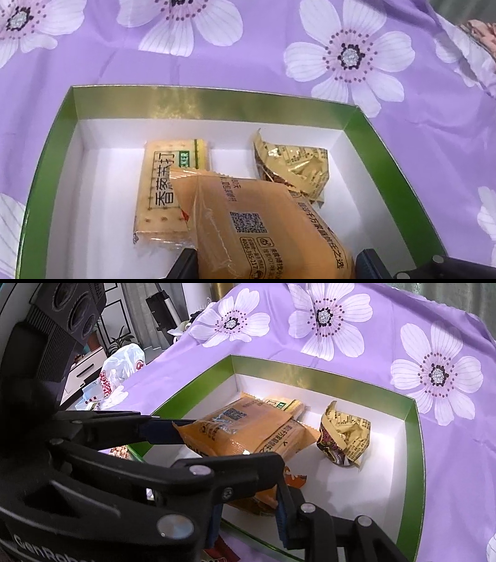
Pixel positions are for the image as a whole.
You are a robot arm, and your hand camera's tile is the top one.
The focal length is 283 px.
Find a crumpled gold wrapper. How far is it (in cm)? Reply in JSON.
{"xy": [294, 164], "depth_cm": 22.5}
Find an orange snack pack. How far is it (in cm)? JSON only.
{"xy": [265, 233], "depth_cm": 11.1}
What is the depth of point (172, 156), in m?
0.219
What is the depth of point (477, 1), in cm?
79.4
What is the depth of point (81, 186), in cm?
19.1
